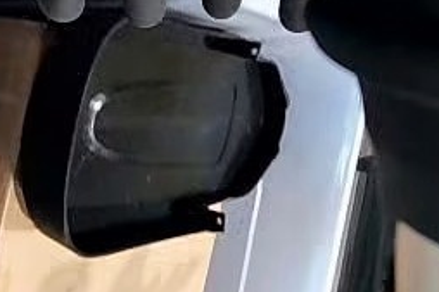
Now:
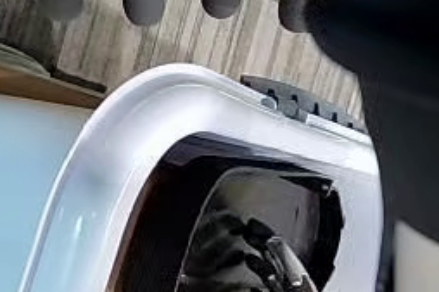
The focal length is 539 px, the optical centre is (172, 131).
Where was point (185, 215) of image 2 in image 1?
[78, 70]
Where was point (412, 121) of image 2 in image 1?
on the gripper
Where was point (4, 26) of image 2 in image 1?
out of view
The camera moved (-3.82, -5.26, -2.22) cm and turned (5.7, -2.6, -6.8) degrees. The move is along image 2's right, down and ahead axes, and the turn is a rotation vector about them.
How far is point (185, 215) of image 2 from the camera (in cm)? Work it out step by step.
Same point in image 1: (78, 70)
Lens distortion: small
Without the rotation = (78, 70) rotated by (-5.7, 2.6, 6.8) degrees = (108, 115)
Disparity in y = 115 - 215 = -100 px
Pixels from centre = 115 - 131 = -16 px
Depth = (focal length * move down - pixels from centre * move ahead) / disparity = (539 * (-5.26) - (-16) * (-2.22)) / (-100) = (-2835.14 - 35.52) / (-100) = -2870.66 / (-100) = 28.7 cm
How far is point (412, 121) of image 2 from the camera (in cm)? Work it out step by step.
Same point in image 1: it moves with the camera, so can't triangulate
Depth: about 6.2 cm
